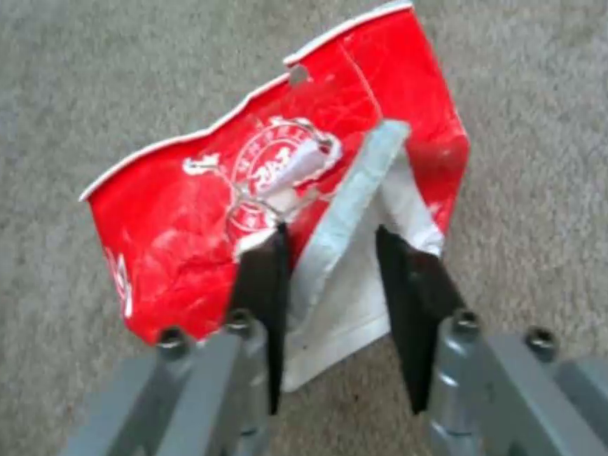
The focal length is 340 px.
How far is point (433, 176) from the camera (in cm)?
12.8
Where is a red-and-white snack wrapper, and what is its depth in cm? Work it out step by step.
Location: (241, 179)
Edge pixels: (127, 326), (458, 118)
Span in pixels = sqrt((458 - 127)^2 + (326 - 118)^2) = 391 px
True span ≈ 14.0 cm
Depth = focal length * true span / span in pixels = 340 * 14.0 / 391 = 12.2 cm
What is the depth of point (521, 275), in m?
0.140
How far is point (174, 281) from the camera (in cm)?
13.0
